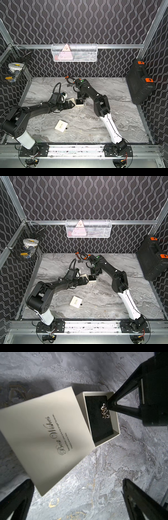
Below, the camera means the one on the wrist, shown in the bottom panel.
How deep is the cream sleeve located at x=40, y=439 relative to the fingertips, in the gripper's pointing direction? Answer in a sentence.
The remaining forward travel before the fingers are even with the cream sleeve located at x=40, y=439 is 12 millimeters.

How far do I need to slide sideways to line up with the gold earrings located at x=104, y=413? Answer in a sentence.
The arm's lateral step to align the jaws with the gold earrings located at x=104, y=413 is 48 millimeters to the right.

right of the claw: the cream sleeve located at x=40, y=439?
no

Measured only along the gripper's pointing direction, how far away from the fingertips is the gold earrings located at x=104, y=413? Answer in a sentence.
The gripper's remaining advance to be level with the gold earrings located at x=104, y=413 is 109 millimeters.

